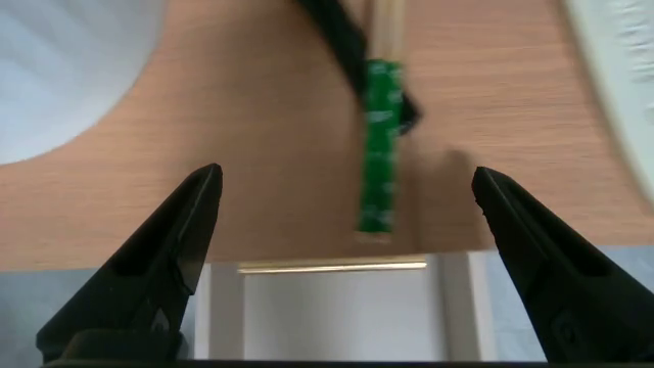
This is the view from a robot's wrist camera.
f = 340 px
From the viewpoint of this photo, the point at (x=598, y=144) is 15 centimetres away.
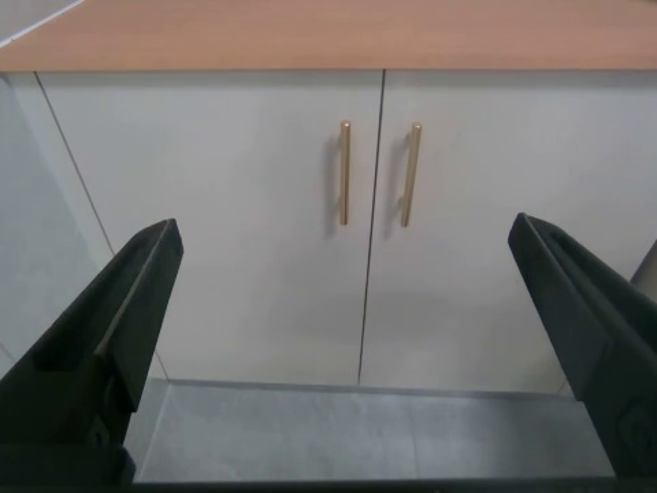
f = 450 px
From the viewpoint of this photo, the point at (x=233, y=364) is 86 centimetres away.
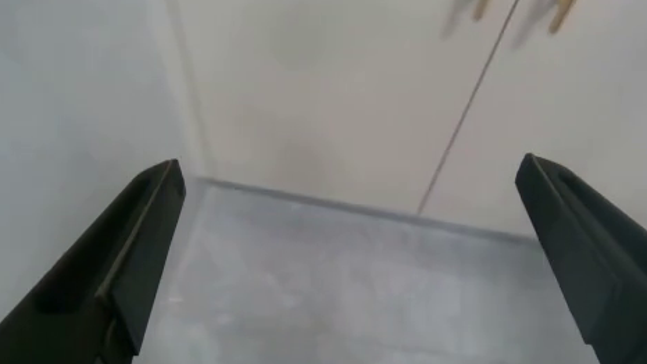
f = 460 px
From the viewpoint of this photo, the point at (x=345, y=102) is 64 centimetres away.
